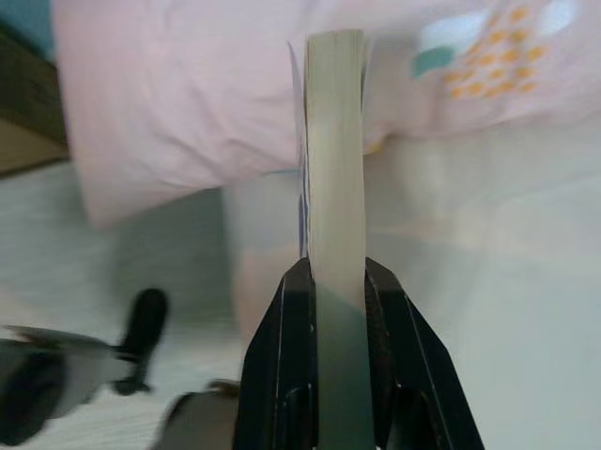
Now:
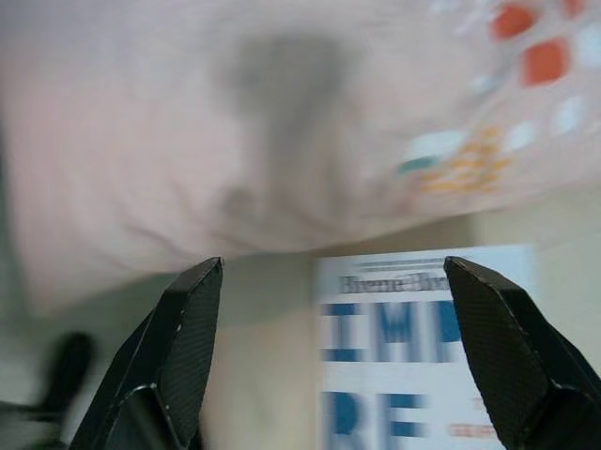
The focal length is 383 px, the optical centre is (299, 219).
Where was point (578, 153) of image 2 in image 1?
out of view
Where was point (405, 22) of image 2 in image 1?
out of view
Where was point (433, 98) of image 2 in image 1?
out of view
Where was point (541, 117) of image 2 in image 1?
out of view
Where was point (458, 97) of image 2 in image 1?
out of view
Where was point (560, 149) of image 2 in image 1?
out of view
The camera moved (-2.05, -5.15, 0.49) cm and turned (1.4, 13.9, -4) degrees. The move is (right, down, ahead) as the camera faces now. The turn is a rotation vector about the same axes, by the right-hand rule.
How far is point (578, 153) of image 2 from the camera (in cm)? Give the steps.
Same point in image 1: out of view, so can't triangulate
Depth by eye ≈ 26.0 cm
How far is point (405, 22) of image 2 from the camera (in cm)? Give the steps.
Same point in image 1: out of view, so can't triangulate
Depth by eye ≈ 21.1 cm
